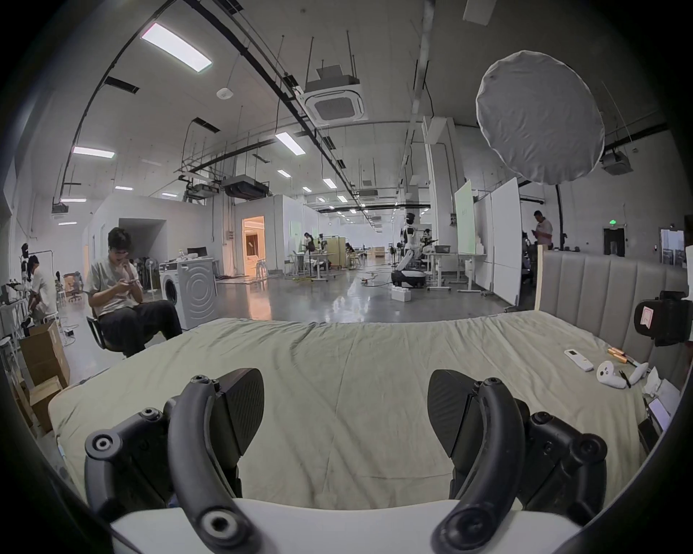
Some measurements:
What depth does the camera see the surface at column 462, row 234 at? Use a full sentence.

Measured from the camera, the surface at column 462, row 234 is 12.7 ft away.

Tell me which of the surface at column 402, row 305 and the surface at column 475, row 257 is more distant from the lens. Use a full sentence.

Of the surface at column 402, row 305 and the surface at column 475, row 257, the one farther from the camera is the surface at column 475, row 257.

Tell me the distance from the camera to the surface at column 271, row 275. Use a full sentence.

The distance from the camera to the surface at column 271, row 275 is 22.4 ft.

